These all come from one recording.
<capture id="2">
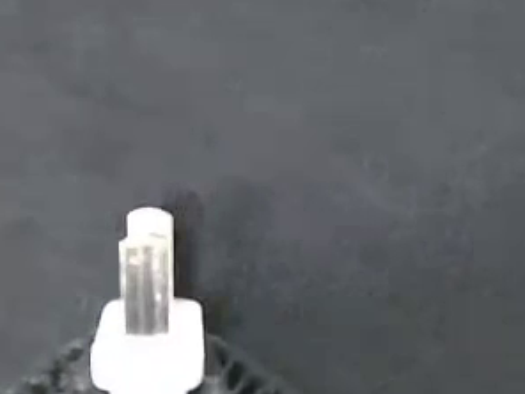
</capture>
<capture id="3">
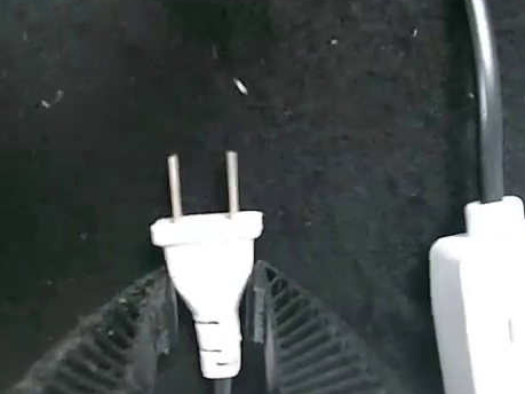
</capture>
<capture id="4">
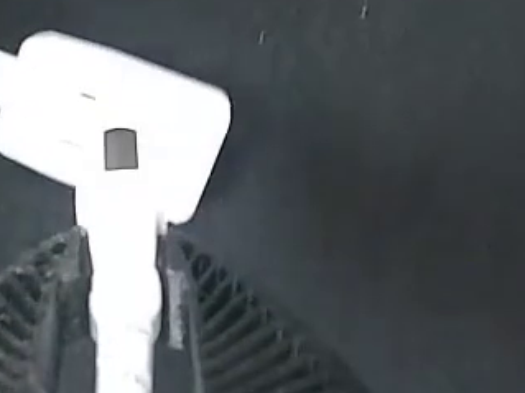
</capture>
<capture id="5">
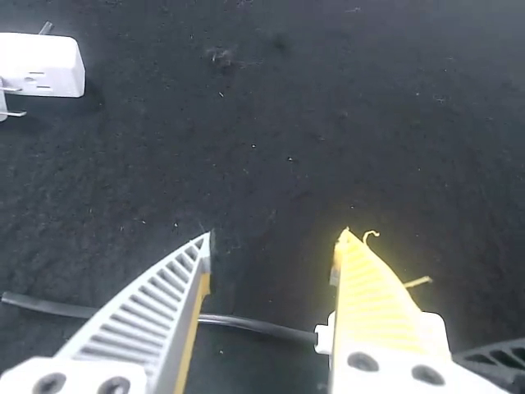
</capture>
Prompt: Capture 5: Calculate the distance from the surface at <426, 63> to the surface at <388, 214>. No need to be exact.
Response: It comes to 151 millimeters.

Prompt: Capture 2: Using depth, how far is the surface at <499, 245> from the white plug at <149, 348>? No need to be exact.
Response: 53 millimeters or so.

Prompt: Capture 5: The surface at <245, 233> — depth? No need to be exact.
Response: The depth is 191 millimeters.

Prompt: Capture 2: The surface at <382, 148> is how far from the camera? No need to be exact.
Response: Somewhere near 119 millimeters.

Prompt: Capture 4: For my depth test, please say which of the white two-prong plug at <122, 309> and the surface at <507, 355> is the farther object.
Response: The surface at <507, 355> is deeper.

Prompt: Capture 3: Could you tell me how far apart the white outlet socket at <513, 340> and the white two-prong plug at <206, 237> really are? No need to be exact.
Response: 69 millimeters or so.

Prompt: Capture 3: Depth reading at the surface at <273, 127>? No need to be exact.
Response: 122 millimeters from the camera.

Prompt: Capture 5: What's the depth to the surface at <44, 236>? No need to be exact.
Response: The depth is 174 millimeters.

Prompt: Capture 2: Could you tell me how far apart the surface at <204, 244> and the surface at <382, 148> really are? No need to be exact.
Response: I get 29 millimeters.

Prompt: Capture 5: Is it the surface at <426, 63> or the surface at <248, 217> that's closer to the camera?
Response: That would be the surface at <248, 217>.

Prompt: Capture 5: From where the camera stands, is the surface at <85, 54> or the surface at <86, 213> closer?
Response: It's the surface at <86, 213>.

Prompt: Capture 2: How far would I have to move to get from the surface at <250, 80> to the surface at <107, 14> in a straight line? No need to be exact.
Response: 23 millimeters or so.

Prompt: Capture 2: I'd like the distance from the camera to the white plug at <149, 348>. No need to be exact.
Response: Around 107 millimeters.

